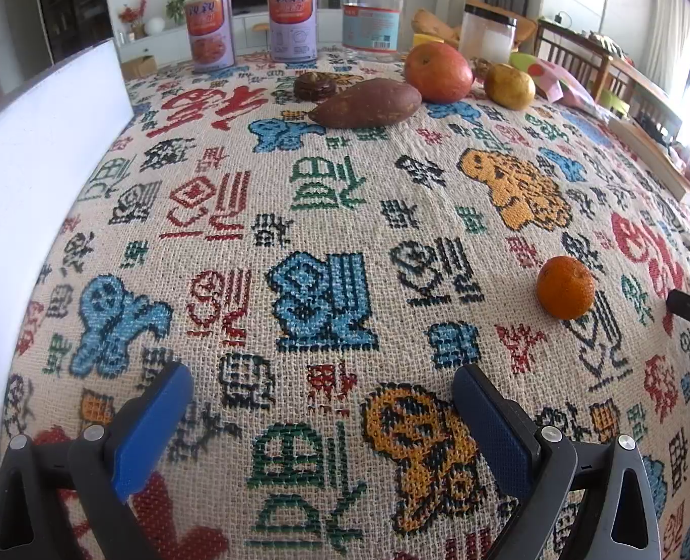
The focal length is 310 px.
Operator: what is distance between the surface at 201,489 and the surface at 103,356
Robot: 7.4cm
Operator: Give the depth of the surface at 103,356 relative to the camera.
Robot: 10.7cm
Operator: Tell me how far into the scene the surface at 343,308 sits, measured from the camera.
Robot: 13.1cm
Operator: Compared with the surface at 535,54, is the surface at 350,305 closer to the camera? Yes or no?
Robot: yes
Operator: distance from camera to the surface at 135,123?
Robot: 23.9cm
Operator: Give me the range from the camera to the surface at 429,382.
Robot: 11.3cm
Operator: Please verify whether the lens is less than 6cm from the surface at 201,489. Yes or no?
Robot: no
